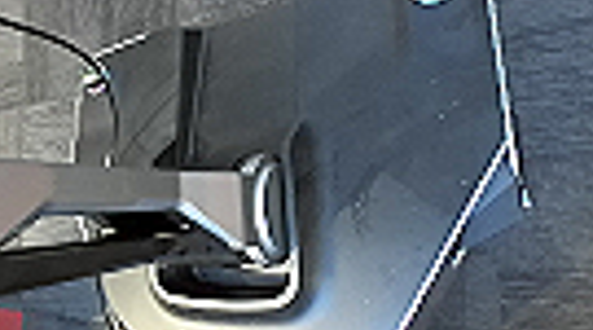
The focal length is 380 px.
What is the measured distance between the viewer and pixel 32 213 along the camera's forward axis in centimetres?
20.8

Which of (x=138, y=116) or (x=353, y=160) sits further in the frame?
(x=138, y=116)

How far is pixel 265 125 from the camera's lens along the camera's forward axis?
0.531 meters

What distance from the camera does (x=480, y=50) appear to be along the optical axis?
0.413 m

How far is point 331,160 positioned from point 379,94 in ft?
0.308

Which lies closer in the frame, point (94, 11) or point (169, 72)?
point (169, 72)

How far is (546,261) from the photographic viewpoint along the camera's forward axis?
616mm

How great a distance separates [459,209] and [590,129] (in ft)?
1.256

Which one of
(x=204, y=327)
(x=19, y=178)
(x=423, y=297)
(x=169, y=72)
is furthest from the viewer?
(x=169, y=72)

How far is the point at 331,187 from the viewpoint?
0.449 m

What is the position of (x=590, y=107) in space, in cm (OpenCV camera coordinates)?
(46.1, -8.9, 61.5)

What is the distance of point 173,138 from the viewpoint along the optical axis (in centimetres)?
56.1

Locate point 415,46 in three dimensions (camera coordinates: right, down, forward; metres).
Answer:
(0.134, -0.134, 0.441)

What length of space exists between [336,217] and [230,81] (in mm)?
276

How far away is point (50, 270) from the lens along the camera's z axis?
22.5cm

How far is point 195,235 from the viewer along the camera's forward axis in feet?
1.105

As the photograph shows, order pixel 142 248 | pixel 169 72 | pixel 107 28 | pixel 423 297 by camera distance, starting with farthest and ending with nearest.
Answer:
pixel 107 28, pixel 169 72, pixel 423 297, pixel 142 248

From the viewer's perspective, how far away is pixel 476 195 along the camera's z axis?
0.387 meters

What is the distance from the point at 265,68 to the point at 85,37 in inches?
30.95

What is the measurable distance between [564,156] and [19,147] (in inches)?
53.07

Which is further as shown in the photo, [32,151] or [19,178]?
[32,151]

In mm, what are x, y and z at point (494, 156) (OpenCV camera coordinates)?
(197, -9, 389)

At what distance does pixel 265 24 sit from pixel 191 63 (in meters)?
0.131
